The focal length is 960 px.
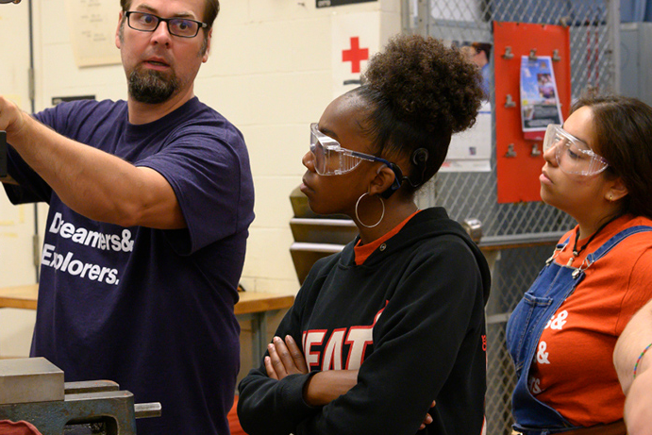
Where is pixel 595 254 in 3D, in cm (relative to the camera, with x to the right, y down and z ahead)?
(59, 8, 213)

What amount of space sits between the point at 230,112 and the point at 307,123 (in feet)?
1.48

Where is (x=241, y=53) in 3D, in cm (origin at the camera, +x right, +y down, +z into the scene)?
(-38, -73, 423)

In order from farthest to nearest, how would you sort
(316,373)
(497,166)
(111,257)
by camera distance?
(497,166) → (111,257) → (316,373)

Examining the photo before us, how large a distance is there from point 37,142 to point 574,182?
4.08 ft

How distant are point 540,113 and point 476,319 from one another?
2350mm

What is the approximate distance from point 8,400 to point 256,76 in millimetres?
3060

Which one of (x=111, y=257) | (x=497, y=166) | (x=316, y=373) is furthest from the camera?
(x=497, y=166)

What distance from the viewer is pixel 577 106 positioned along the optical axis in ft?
7.90

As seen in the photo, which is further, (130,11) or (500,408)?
(500,408)

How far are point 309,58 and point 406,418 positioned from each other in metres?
2.73

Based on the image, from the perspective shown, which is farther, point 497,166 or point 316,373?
point 497,166

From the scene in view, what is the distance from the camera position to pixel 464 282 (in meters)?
1.54

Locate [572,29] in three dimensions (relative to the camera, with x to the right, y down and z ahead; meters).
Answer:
(1.03, -0.78, 4.04)

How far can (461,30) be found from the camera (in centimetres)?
369

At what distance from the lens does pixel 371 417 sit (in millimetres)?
1442

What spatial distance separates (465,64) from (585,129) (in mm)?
636

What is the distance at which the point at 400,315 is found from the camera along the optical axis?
1508mm

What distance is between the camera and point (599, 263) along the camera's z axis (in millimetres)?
2089

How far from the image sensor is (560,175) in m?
2.26

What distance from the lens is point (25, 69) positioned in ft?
16.3

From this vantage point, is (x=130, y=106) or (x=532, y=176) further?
(x=532, y=176)

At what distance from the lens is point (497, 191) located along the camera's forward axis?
3.73 metres
